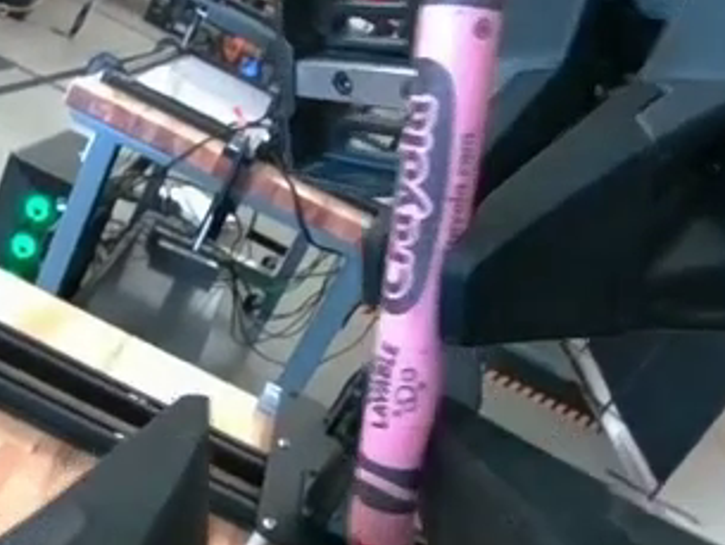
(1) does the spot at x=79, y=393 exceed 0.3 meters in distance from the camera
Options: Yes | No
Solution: Yes
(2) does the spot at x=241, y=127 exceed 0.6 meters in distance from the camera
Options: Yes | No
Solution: Yes
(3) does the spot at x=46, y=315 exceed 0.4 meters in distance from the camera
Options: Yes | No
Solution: Yes
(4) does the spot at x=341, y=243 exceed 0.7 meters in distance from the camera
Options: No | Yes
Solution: Yes
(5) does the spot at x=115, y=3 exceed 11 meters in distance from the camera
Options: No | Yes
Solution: No
